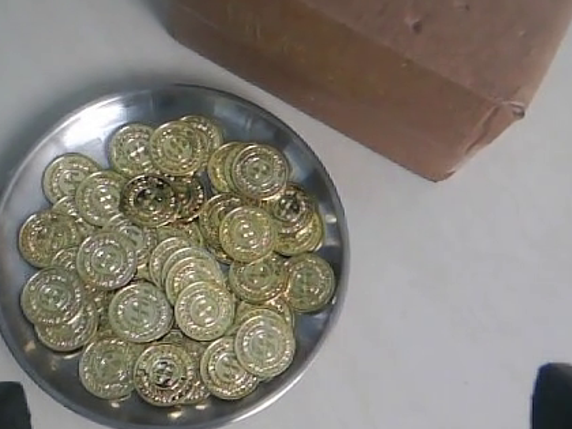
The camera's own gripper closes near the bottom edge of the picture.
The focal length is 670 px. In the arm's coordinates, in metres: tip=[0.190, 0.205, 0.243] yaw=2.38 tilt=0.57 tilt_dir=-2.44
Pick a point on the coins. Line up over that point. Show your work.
Coins: at (176, 275)
Spot straight below the gripper: (228, 391)
Error right in the picture ≈ -0.032 m
Error up in the picture ≈ 0.064 m
Picture right, in the arm's axes = (cos(yaw), sin(yaw)) = (cos(2.38), sin(2.38)) = (-0.724, 0.690)
Picture up, in the arm's axes = (-sin(yaw), cos(yaw)) = (-0.690, -0.724)
Move = error right * picture right + error up * picture up = -0.032 * (-0.724, 0.690) + 0.064 * (-0.690, -0.724) = (-0.021, -0.068) m
Goal = tip + move = (0.190, 0.205) + (-0.021, -0.068) = (0.169, 0.137) m
Length of the move = sqrt((-0.021)^2 + (-0.068)^2) = 0.071 m
Already lined up (within 0.02 m)? 0.071 >= 0.02, so no
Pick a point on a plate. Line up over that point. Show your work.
Plate: at (11, 207)
Spot straight below the gripper: (228, 391)
Error right in the picture ≈ -0.126 m
Error up in the picture ≈ 0.101 m
Picture right, in the arm's axes = (cos(yaw), sin(yaw)) = (cos(2.38), sin(2.38)) = (-0.724, 0.690)
Picture up, in the arm's axes = (-sin(yaw), cos(yaw)) = (-0.690, -0.724)
Move = error right * picture right + error up * picture up = -0.126 * (-0.724, 0.690) + 0.101 * (-0.690, -0.724) = (0.022, -0.160) m
Goal = tip + move = (0.190, 0.205) + (0.022, -0.160) = (0.212, 0.045) m
Length of the move = sqrt(0.022^2 + (-0.160)^2) = 0.162 m
Already lined up (within 0.02 m)? 0.162 >= 0.02, so no
